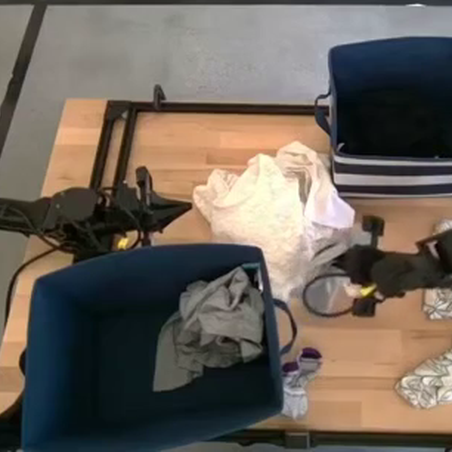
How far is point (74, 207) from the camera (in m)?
0.78
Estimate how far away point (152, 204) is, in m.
0.86
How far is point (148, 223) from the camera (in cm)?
85.3
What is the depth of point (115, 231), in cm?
85.7
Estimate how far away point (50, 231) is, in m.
0.83
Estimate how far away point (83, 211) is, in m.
0.78
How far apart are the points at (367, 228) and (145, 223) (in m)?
0.40
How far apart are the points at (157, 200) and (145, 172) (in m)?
0.06
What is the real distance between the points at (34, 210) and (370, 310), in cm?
63.5
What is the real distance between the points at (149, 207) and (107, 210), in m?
0.07
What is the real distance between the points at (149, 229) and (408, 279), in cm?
46.0
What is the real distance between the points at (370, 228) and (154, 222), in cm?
38.7
